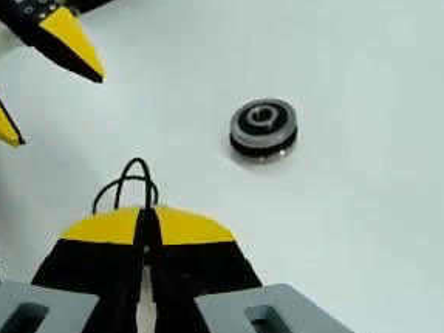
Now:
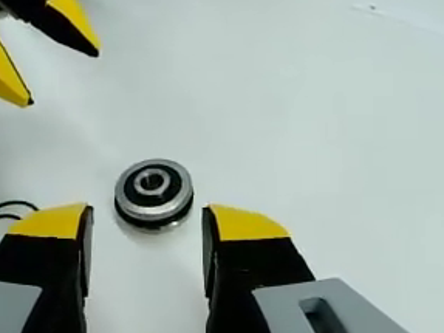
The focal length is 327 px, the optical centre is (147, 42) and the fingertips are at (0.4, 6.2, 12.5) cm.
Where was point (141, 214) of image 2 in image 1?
[253, 142]
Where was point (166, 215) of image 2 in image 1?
[275, 143]
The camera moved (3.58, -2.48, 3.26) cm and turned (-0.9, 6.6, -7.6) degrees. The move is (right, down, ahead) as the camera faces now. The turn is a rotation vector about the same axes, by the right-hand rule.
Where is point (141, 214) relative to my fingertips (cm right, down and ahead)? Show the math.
In image 1: (253, 142)
Lens distortion: too large to triangulate
Estimated depth ≈ 14.8 cm
Right of the camera ≈ -0.3 cm
Down from the camera ≈ 8.6 cm
From the fingertips = (right, down, depth) - fingertips = (-0.3, 8.6, 14.8) - (0.4, 6.2, 12.5) = (-0.7, 2.4, 2.3) cm
Would closing now pinch that exact spot? no
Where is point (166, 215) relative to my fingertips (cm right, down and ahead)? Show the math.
In image 1: (275, 143)
Lens distortion: too large to triangulate
Estimated depth ≈ 14.8 cm
Right of the camera ≈ 1.0 cm
Down from the camera ≈ 8.7 cm
From the fingertips = (right, down, depth) - fingertips = (1.0, 8.7, 14.8) - (0.4, 6.2, 12.5) = (0.6, 2.5, 2.3) cm
Would closing now pinch that exact spot? no
